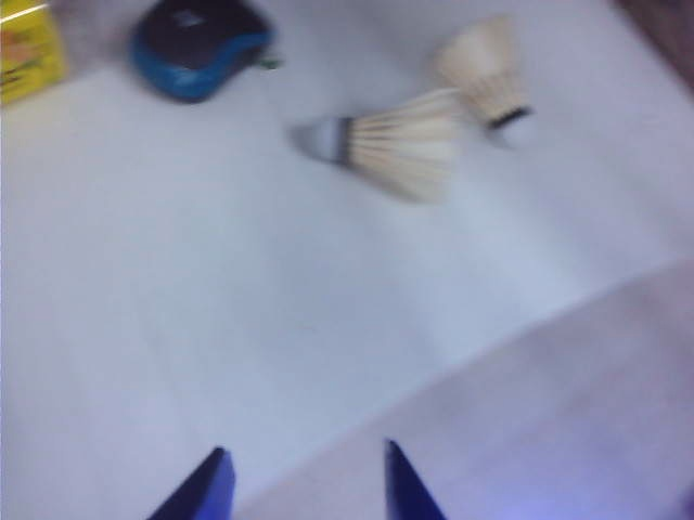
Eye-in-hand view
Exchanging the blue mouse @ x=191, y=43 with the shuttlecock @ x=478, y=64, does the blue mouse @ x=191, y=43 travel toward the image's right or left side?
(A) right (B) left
A
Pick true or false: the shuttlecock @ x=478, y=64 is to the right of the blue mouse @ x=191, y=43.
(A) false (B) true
B
